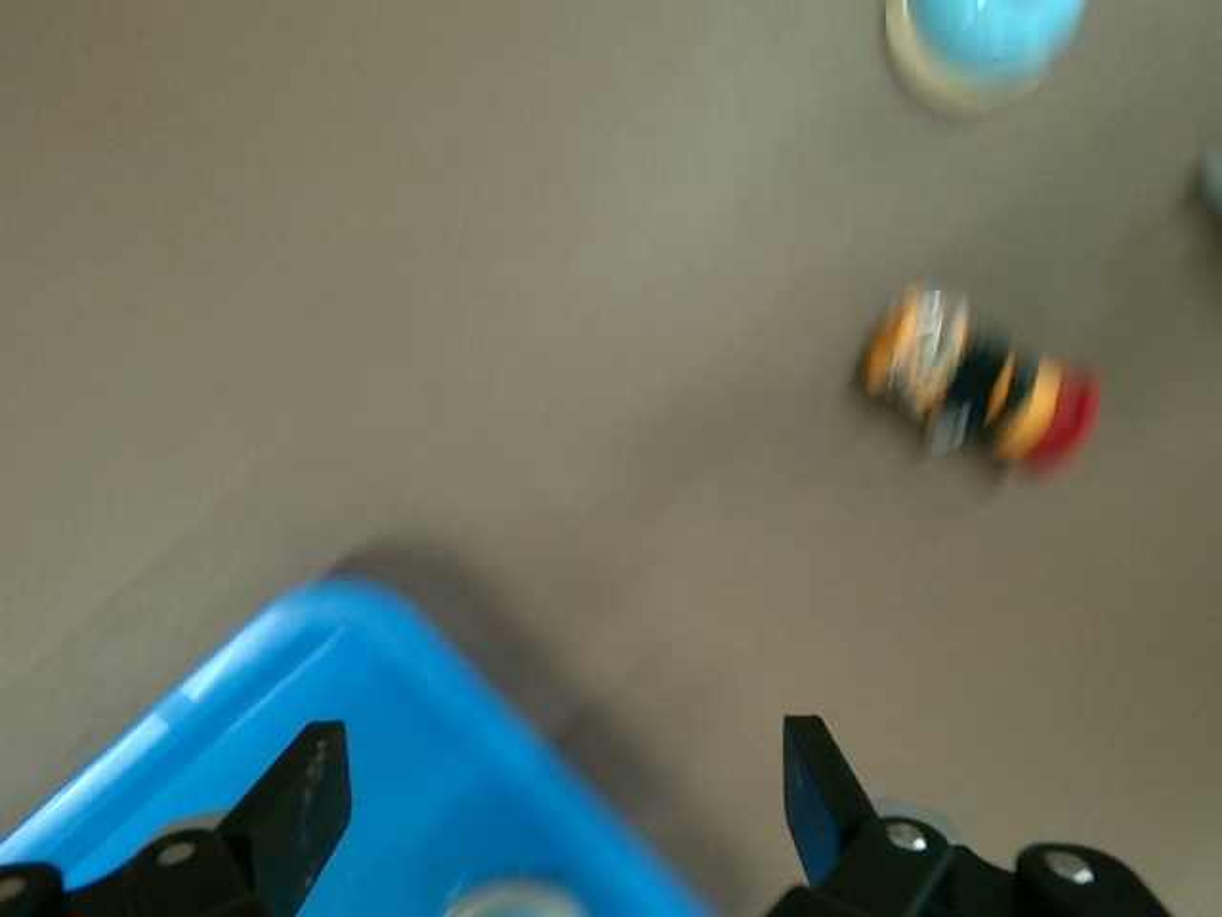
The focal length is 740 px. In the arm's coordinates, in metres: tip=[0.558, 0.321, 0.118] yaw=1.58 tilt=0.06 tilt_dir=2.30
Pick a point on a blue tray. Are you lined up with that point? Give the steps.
Blue tray: at (464, 801)
Spot straight below the gripper: (569, 593)
Error right in the picture ≈ -0.042 m
Error up in the picture ≈ -0.081 m
Picture right, in the arm's axes = (cos(yaw), sin(yaw)) = (cos(1.58), sin(1.58)) = (-0.009, 1.000)
Picture up, in the arm's axes = (-sin(yaw), cos(yaw)) = (-1.000, -0.009)
Move = error right * picture right + error up * picture up = -0.042 * (-0.009, 1.000) + (-0.081) * (-1.000, -0.009) = (0.081, -0.041) m
Goal = tip + move = (0.558, 0.321) + (0.081, -0.041) = (0.639, 0.280) m
Length of the move = sqrt(0.081^2 + (-0.041)^2) = 0.091 m
Lined up (within 0.02 m)? 0.091 >= 0.02, so no
